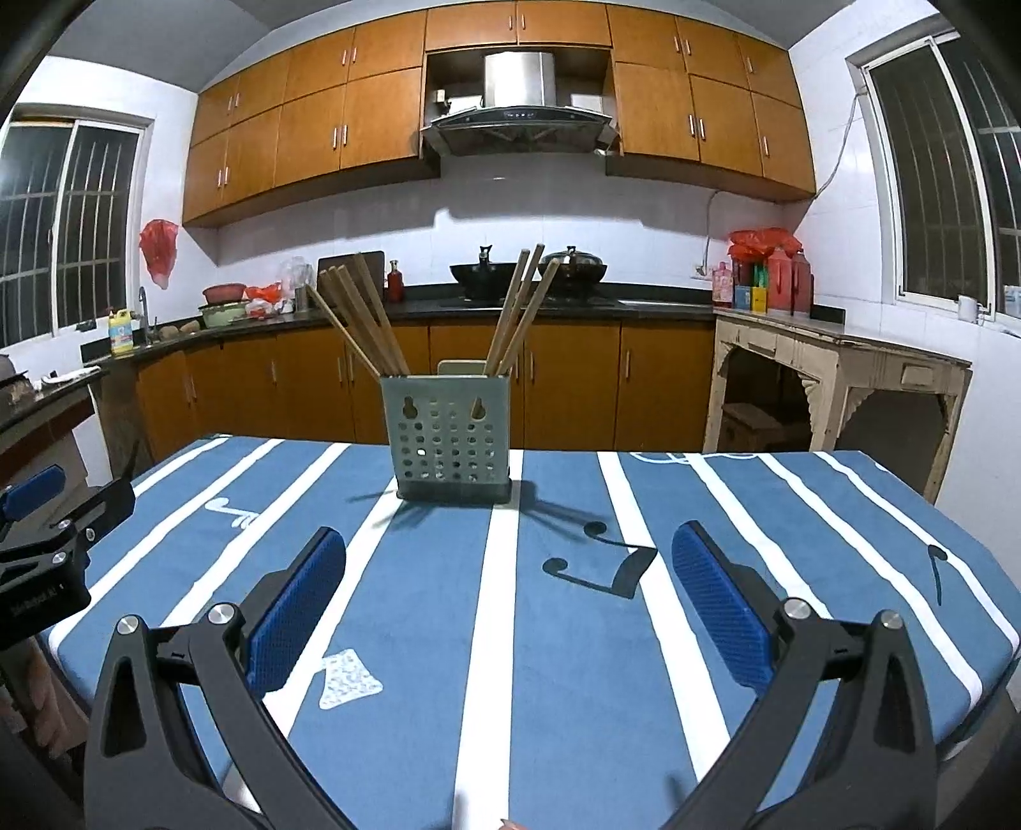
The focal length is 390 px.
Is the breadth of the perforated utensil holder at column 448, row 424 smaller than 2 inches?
no

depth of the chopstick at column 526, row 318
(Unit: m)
0.342

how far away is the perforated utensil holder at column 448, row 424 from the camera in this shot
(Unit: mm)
397

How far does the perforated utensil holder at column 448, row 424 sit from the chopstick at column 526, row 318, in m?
0.135

